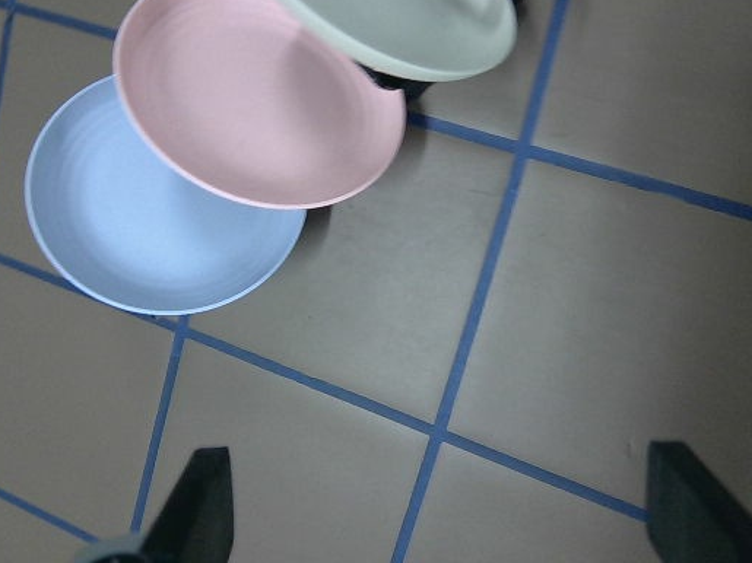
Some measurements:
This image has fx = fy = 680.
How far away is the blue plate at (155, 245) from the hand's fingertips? around 0.425 metres
